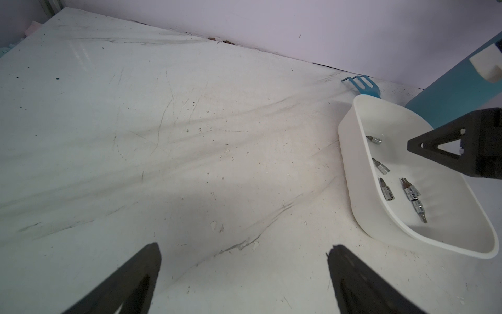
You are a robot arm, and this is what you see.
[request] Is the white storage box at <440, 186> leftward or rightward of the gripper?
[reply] Right for the white storage box at <440, 186>.
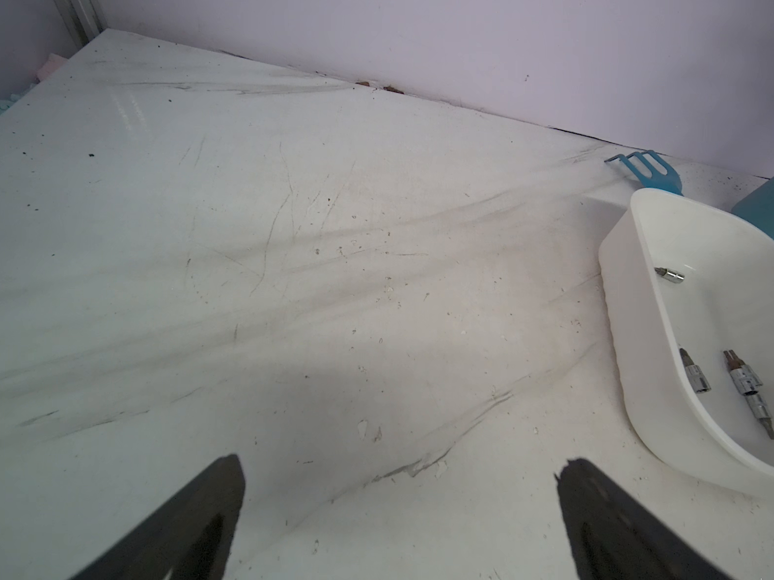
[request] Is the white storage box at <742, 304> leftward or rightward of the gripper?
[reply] Right for the white storage box at <742, 304>.
